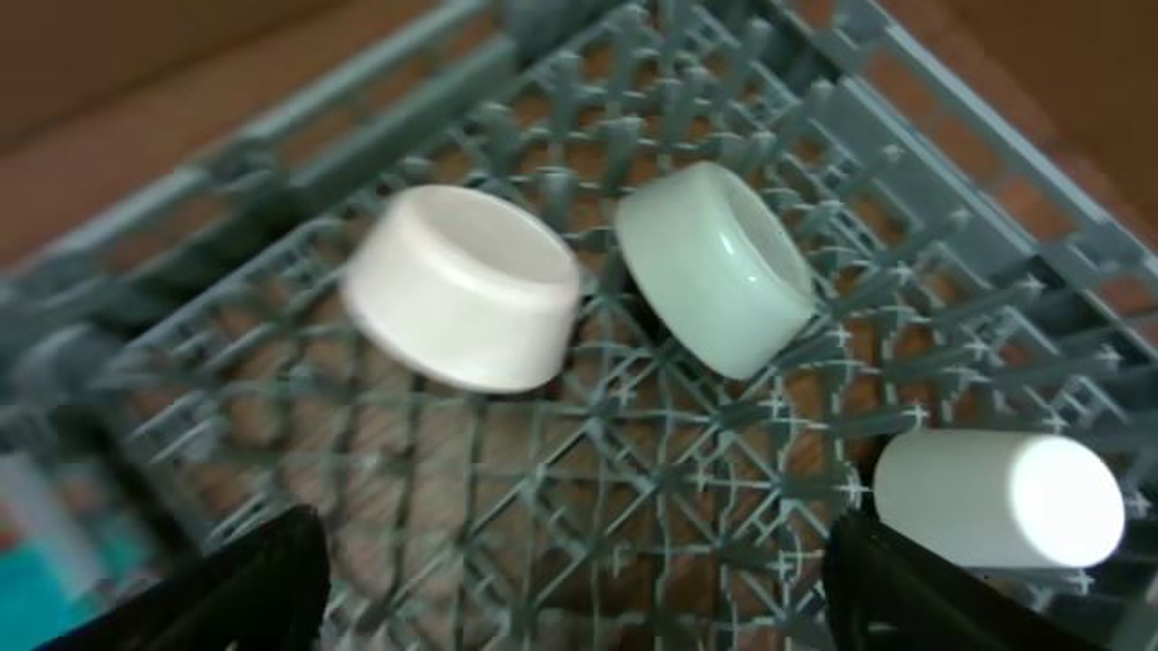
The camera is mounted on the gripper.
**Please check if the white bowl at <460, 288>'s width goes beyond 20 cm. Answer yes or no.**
No.

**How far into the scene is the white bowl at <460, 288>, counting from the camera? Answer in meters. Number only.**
0.249

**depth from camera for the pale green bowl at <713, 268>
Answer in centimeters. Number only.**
26.1

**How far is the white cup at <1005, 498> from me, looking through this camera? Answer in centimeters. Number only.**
25.6

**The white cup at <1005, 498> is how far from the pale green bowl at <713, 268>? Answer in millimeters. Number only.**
163

